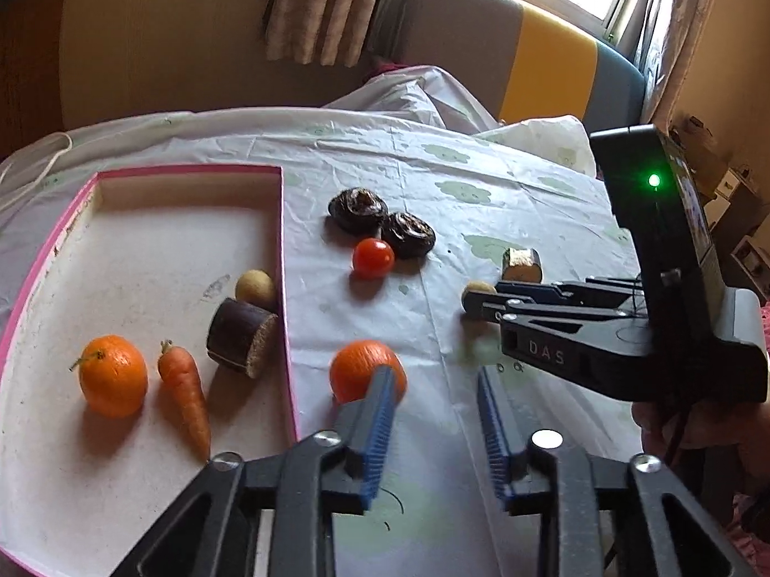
- So to get the orange located at (352, 367) to the red tomato located at (374, 255), are we moving it closer to the camera or farther from the camera? Format: JSON
- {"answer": "farther"}
- To put the orange located at (352, 367) where the carrot is, should it go right or left in the photo? Format: JSON
- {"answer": "left"}
- Imagine someone sliding the carrot over to the red tomato located at (374, 255). Right or left, in the image? Format: JSON
- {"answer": "right"}
- Left or right: which way does the red tomato located at (374, 255) travel to reach the small yellow fruit located at (256, 287) in this shot? Format: JSON
- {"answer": "left"}
- Is the red tomato located at (374, 255) narrow enough to fit between gripper fingers that open to 10mm? Format: JSON
- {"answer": false}
- Camera-relative depth: does the red tomato located at (374, 255) move closer or farther to get to the carrot? Format: JSON
- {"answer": "closer"}
- Compared to the red tomato located at (374, 255), is the orange located at (352, 367) down or up on screen? Format: JSON
- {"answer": "down"}
